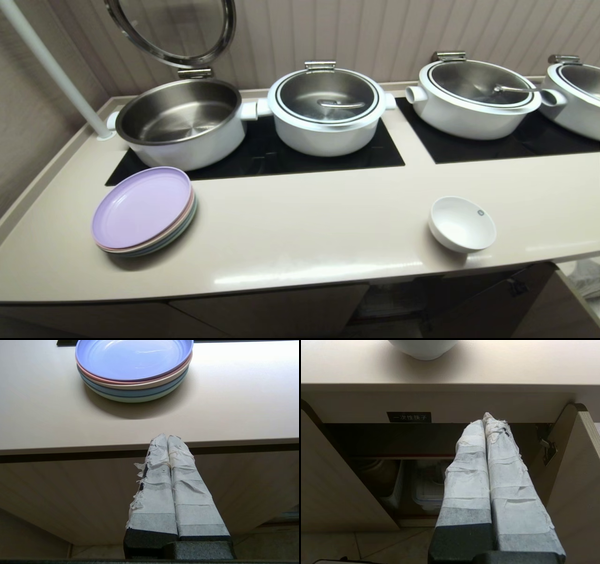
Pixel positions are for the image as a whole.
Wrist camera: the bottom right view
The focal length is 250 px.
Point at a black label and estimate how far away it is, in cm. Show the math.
Position in the image: (408, 417)
Edges: (388, 417), (431, 417)
Size in the image = 431 − 388 = 43 px
Physical size ≈ 7.0 cm
Depth = focal length × physical size ÷ size in the image = 250 × 7.0 ÷ 43 = 40.7 cm
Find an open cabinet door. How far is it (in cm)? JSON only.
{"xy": [599, 493], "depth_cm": 33.4}
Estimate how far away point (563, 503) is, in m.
0.441
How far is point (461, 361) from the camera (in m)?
0.345
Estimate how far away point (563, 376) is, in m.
0.341
